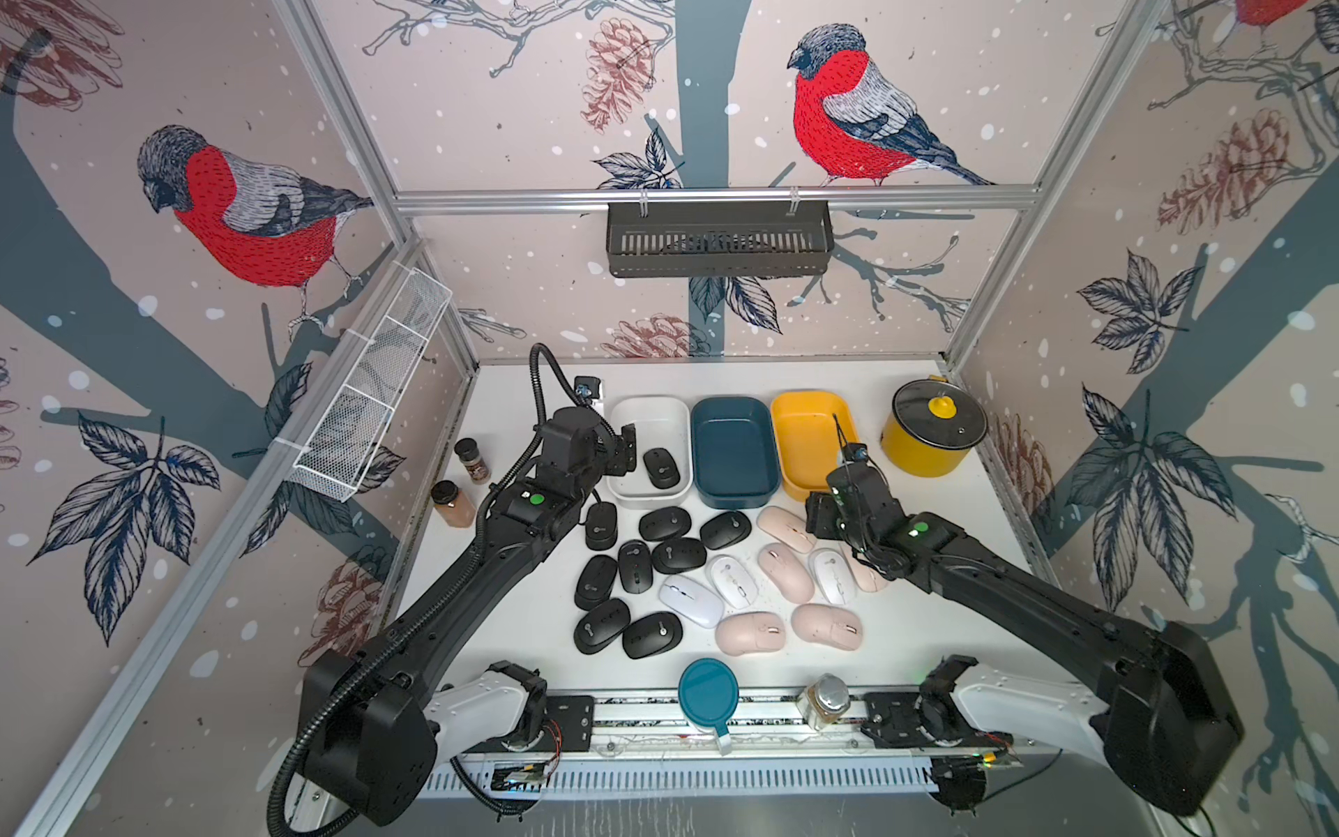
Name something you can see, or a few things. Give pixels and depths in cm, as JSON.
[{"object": "black mouse", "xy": [729, 529], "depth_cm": 92.1}, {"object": "black mouse centre small", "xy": [637, 571], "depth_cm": 87.2}, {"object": "black mouse", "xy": [614, 615], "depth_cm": 82.4}, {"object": "yellow pot", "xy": [934, 426], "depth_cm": 95.6}, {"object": "black mouse", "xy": [669, 556], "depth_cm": 88.9}, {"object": "black mouse", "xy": [667, 522], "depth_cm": 93.2}]
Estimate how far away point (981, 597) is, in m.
0.520
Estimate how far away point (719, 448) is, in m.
1.056
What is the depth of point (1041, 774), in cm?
69.9
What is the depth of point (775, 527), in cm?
94.2
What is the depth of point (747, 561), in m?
0.909
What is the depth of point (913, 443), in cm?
93.6
